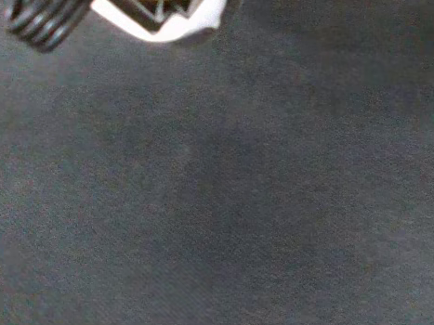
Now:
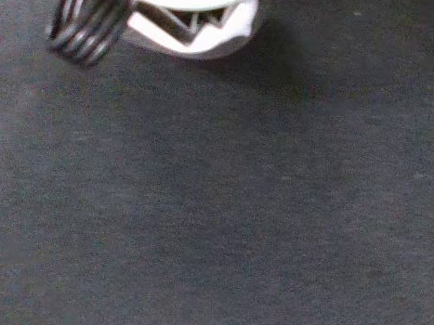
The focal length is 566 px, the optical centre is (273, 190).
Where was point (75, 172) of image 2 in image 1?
[235, 214]
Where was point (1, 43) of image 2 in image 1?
[163, 104]
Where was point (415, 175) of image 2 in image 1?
out of view
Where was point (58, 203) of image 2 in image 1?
[223, 241]
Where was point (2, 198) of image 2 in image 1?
[178, 237]
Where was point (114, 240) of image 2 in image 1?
[272, 273]
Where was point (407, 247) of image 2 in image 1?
out of view
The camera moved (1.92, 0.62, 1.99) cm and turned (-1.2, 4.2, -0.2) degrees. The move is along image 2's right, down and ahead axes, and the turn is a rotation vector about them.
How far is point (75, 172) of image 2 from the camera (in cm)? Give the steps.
Match in image 1: (235, 214)
Lens distortion: small
Without the rotation = (235, 214) rotated by (1.2, -4.2, 0.2) degrees = (193, 202)
Parallax in x = 193 - 75 = 118 px
Pixels from centre = 193 - 273 = -80 px
Depth = (focal length * move right - pixels from centre * move ahead) / parallax = (566 * 1.92 - (-80) * 1.99) / 118 = (1086.72 - (-159.2)) / 118 = 1245.92 / 118 = 10.6 cm
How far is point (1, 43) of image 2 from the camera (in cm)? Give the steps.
Match in image 1: (163, 104)
Lens distortion: small
Without the rotation = (163, 104) rotated by (1.2, -4.2, 0.2) degrees = (119, 90)
Parallax in x = 119 - 1 = 118 px
Pixels from centre = 119 - 273 = -154 px
Depth = (focal length * move right - pixels from centre * move ahead) / parallax = (566 * 1.92 - (-154) * 1.99) / 118 = (1086.72 - (-306.46)) / 118 = 1393.18 / 118 = 11.8 cm
